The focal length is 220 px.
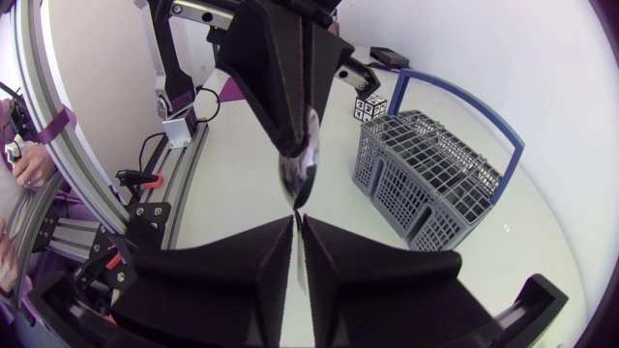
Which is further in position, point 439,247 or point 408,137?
point 408,137

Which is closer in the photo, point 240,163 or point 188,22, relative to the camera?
point 240,163

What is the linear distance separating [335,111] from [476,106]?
427mm

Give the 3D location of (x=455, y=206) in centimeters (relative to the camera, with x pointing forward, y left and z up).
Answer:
(19.9, -17.3, -4.9)

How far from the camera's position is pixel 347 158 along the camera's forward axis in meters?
0.447

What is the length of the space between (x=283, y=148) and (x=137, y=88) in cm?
200.4

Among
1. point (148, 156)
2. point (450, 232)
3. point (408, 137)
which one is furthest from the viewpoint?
point (148, 156)

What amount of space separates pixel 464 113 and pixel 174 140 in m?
0.903

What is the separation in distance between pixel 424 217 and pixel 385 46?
50.58 inches

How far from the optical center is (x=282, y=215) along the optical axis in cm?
34.6

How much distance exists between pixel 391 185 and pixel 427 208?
0.066 meters

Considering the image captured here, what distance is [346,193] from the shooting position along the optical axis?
1.230 ft

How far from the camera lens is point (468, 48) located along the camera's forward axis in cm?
55.8

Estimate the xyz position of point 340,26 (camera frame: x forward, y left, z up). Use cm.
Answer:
(186.7, -40.1, 136.2)

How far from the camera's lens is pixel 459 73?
64.8cm

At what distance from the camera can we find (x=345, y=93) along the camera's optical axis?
690 millimetres

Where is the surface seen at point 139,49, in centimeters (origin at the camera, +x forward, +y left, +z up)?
(133.5, 139.4, 98.2)

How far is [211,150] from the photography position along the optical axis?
475 mm

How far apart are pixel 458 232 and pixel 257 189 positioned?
321mm

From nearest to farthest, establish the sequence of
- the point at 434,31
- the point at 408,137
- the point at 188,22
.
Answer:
the point at 408,137 → the point at 434,31 → the point at 188,22

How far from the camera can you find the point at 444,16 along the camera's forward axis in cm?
62.0

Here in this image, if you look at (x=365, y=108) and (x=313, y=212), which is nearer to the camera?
(x=313, y=212)

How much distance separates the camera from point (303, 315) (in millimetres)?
226
